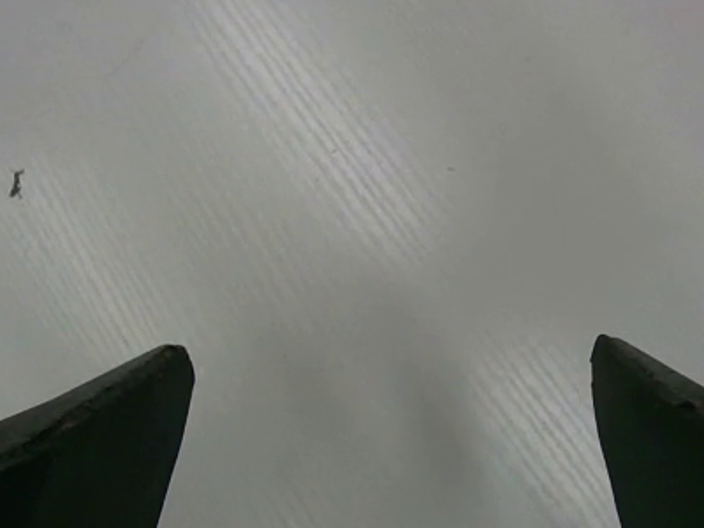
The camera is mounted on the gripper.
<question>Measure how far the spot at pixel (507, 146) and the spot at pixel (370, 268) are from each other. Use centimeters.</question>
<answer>About 7.9 cm</answer>
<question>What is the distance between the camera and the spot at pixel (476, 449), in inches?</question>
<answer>About 10.9 in</answer>
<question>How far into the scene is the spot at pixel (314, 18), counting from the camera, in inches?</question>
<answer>About 12.2 in</answer>
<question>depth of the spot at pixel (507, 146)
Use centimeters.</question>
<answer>About 29.4 cm</answer>
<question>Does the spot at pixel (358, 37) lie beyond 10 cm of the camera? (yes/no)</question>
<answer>Yes</answer>
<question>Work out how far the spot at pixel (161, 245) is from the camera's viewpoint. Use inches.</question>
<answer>About 11.8 in</answer>
